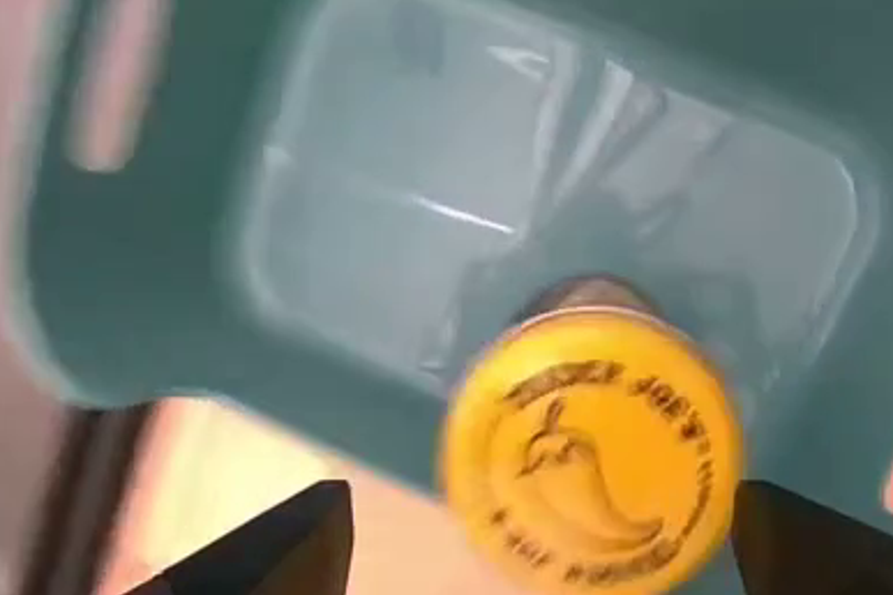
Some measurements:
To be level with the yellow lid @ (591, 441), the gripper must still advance 1 cm.
